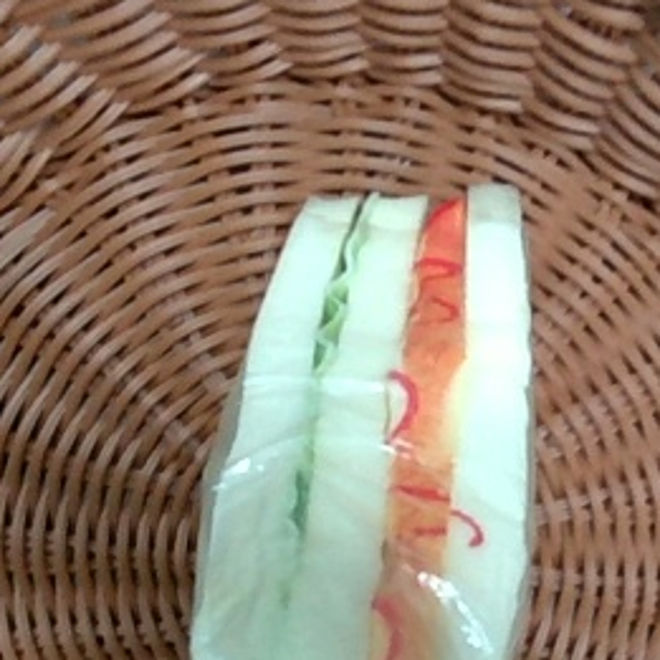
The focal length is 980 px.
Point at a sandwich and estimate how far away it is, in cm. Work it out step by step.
Position in the image: (372, 600)
Endpoints: (196, 596), (521, 621)
Apparent size = sqrt((521 - 196)**2 + (621 - 596)**2) = 326 px
Actual size ~ 5.0 cm
Distance = focal length * actual size / apparent size = 980 * 5.0 / 326 = 15.0 cm
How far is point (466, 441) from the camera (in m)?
0.158
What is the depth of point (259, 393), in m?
0.163
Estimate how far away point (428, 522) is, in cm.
15.2
